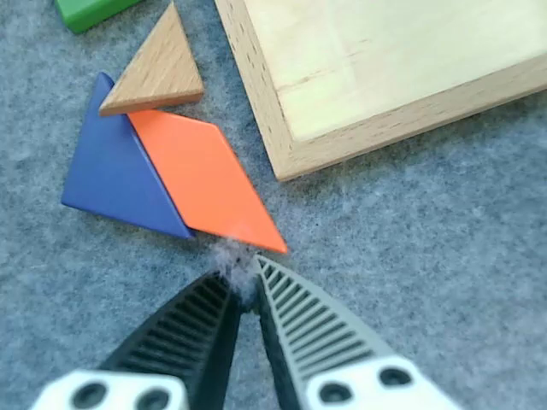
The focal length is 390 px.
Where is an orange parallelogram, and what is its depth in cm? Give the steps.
Location: (211, 191)
Edge pixels: (173, 202), (239, 164)
Apparent size = √((239 - 173)² + (202 - 164)²) = 76 px
True size ≈ 2.5 cm
Depth = focal length · true size / apparent size = 390 · 2.5 / 76 = 12.8 cm
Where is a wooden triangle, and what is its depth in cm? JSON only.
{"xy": [160, 77], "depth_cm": 12.6}
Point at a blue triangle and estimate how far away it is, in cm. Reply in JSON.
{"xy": [113, 181], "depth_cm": 12.9}
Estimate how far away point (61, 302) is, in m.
0.139
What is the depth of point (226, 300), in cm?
11.0
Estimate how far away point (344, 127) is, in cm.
12.4
